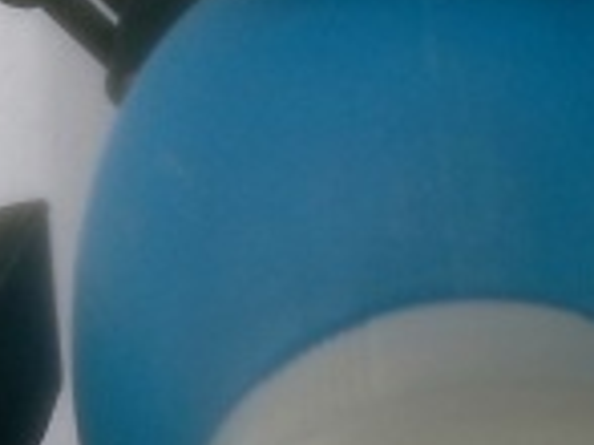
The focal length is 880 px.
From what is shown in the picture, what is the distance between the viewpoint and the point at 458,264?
0.065m

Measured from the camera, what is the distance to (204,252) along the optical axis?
70 millimetres

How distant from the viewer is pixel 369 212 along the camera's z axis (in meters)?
0.067

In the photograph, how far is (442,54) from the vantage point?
0.236 ft

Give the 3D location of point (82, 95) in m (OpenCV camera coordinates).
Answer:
(-0.062, -0.037, 0.251)

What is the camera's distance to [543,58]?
0.238ft

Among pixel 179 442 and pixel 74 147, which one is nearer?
pixel 179 442

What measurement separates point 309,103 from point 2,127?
20.4 cm

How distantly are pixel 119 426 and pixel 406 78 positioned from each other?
37mm

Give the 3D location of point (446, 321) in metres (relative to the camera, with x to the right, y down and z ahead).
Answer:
(0.010, 0.007, 0.061)

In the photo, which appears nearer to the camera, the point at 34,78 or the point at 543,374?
the point at 543,374

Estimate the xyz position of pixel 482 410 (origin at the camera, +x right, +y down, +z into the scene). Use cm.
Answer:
(1.1, 1.1, 5.2)

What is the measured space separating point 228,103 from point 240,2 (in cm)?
1.1

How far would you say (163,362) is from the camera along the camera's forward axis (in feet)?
0.229

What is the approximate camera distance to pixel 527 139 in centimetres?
6.9

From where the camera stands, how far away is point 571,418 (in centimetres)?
5.1

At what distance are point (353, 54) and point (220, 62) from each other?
0.012 meters

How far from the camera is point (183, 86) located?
76 millimetres
